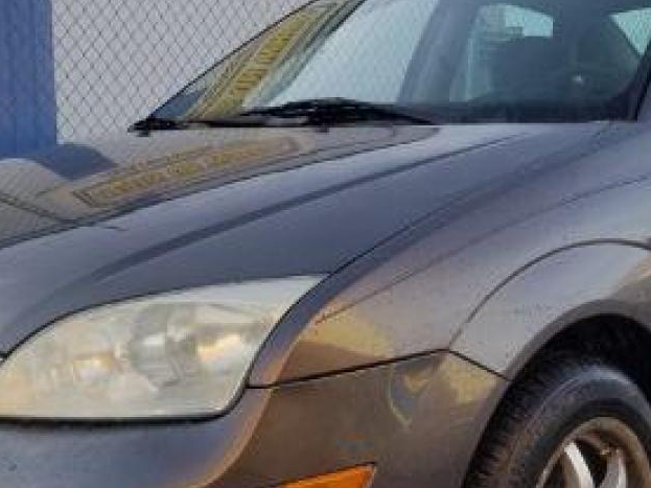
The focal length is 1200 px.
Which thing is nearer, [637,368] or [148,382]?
[148,382]

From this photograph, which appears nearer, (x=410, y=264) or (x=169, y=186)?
(x=410, y=264)

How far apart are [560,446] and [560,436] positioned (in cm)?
2

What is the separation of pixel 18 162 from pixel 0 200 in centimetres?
44

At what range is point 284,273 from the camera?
1.81 metres

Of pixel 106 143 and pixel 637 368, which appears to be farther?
pixel 106 143

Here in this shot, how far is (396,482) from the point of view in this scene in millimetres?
1786

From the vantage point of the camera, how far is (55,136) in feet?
20.5

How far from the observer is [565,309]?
6.66 ft

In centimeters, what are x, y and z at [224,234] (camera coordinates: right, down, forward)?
(-16, -1, 193)

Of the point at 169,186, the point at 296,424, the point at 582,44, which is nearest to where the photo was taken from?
the point at 296,424

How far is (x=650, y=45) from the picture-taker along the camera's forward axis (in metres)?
2.60

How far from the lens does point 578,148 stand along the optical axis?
89.4 inches

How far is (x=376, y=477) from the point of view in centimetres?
177

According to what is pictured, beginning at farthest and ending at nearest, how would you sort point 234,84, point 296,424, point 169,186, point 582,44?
point 234,84, point 582,44, point 169,186, point 296,424

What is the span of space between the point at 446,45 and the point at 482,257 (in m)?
1.14

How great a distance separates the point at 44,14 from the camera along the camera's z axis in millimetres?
6221

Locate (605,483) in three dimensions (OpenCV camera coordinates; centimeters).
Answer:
(53, 45, 224)

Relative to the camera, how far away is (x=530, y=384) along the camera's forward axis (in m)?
2.02

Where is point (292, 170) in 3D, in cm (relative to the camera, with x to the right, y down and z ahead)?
(-6, -14, 224)

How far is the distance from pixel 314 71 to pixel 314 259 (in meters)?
1.31

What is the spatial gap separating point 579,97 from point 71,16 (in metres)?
8.81

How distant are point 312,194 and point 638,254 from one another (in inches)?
25.1
